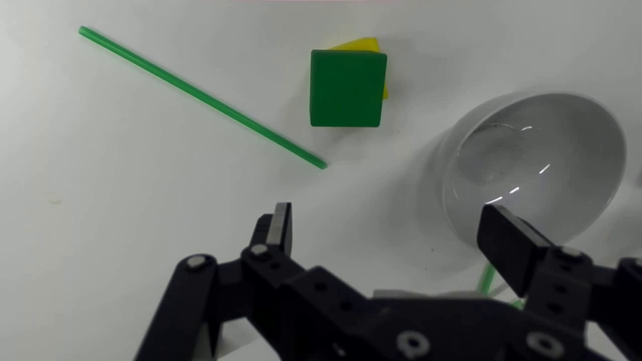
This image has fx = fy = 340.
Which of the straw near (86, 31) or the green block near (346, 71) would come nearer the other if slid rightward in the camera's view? the straw
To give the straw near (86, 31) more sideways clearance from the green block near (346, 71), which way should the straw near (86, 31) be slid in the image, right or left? left
